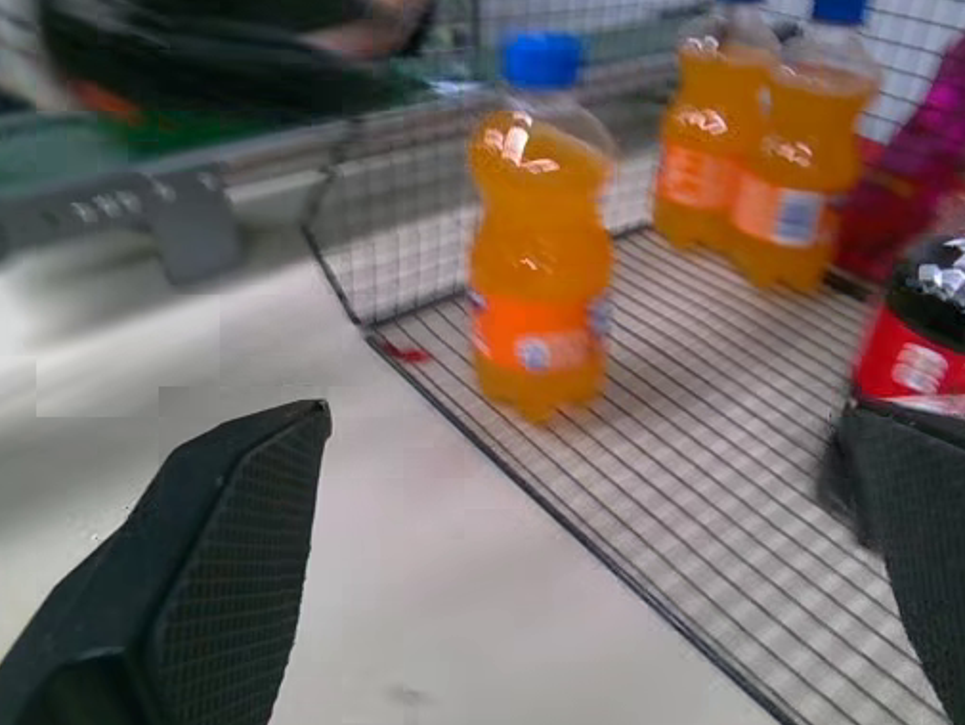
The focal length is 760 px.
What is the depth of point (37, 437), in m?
0.330
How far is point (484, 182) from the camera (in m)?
0.314
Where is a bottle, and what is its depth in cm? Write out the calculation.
Pixel: (539, 152)
Edge pixels: (542, 33), (542, 419)
Apparent span = 419 - 33 = 386 px
Physical span ≈ 16.6 cm
Depth = focal length * physical span / apparent span = 760 * 16.6 / 386 = 32.7 cm
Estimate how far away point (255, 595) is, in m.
0.075
